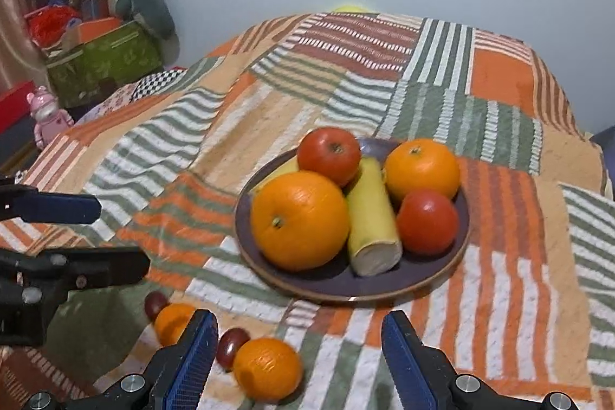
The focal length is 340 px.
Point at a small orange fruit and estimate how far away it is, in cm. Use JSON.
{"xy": [299, 216], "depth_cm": 20.3}
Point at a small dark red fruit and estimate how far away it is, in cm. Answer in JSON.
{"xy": [233, 338], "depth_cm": 18.6}
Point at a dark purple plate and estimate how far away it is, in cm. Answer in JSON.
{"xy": [332, 282], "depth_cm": 22.3}
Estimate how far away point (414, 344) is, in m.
0.092
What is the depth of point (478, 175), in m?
0.296
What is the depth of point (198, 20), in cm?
129.0
